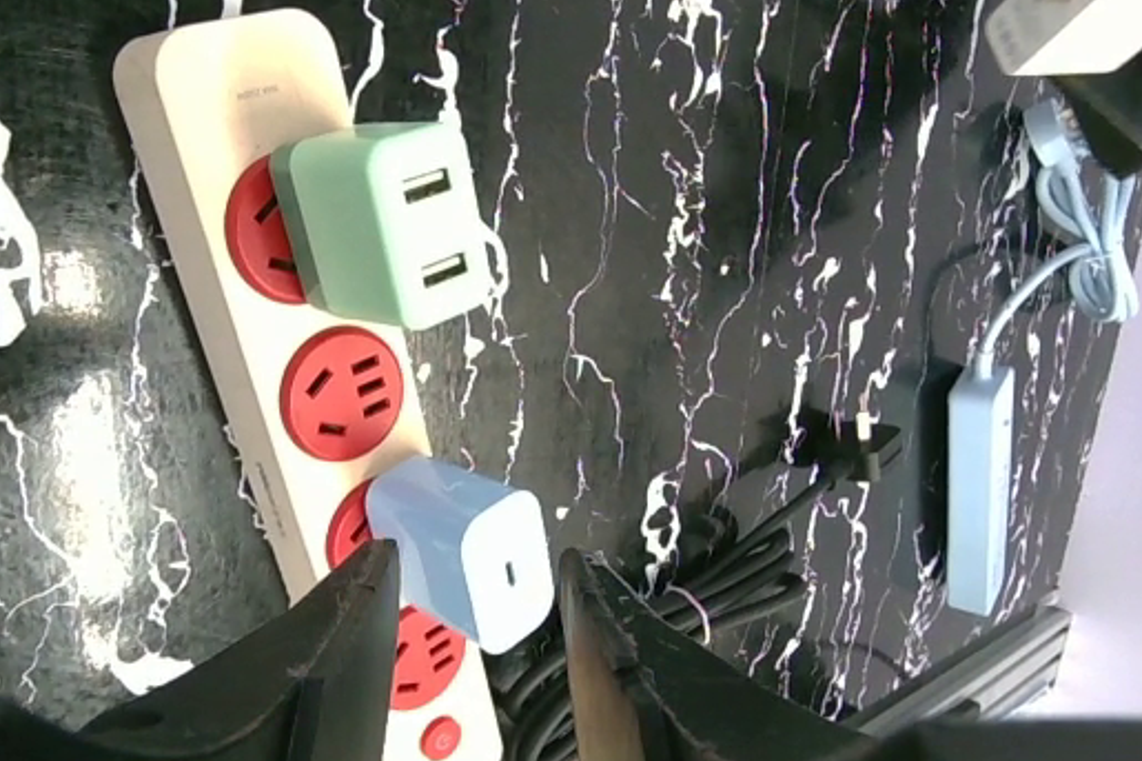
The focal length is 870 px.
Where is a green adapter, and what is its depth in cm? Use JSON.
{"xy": [378, 198], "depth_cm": 17.2}
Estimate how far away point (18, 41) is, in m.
0.191
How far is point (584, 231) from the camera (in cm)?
31.1
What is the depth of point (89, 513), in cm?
22.6
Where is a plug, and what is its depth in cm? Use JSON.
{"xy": [471, 533], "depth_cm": 21.3}
